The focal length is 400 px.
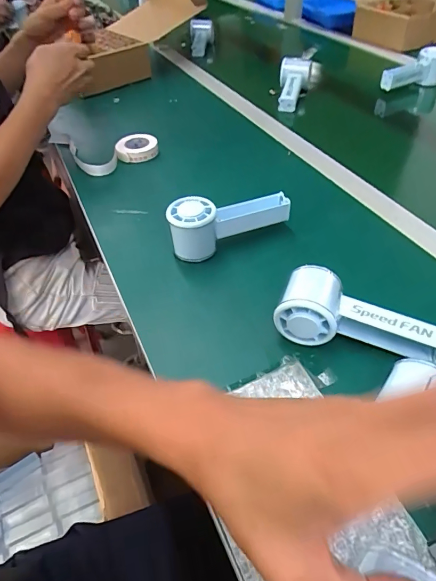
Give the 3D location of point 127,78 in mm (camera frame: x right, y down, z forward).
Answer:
(-206, -481, 901)

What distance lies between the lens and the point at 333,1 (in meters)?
1.184

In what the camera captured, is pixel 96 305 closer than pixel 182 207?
No

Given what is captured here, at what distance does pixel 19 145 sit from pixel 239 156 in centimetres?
35.0

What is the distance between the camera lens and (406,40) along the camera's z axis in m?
0.972

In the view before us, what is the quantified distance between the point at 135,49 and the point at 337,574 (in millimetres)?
1019

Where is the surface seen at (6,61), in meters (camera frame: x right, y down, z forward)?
(-0.344, -0.372, 0.647)

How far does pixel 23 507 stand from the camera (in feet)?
2.862

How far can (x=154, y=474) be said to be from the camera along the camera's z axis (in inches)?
34.47

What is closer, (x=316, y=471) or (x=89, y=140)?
(x=316, y=471)

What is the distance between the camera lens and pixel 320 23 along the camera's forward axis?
4.166 feet

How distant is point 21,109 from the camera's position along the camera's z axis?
1.982 feet

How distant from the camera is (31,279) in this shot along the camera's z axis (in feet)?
2.326

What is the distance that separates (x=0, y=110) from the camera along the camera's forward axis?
23.96 inches

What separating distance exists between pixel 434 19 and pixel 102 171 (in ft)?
3.011

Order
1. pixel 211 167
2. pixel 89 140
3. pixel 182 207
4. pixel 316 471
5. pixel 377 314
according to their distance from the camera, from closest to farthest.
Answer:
pixel 316 471 < pixel 377 314 < pixel 182 207 < pixel 211 167 < pixel 89 140

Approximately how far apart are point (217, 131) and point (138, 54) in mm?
355

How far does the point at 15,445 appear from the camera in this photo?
0.876m

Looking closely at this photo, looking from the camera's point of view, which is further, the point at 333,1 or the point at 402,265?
the point at 333,1

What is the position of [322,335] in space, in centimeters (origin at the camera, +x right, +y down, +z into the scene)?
(9.8, 4.2, 37.1)

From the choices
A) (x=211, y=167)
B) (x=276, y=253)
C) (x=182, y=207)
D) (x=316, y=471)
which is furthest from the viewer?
(x=211, y=167)

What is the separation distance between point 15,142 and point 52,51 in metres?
0.147
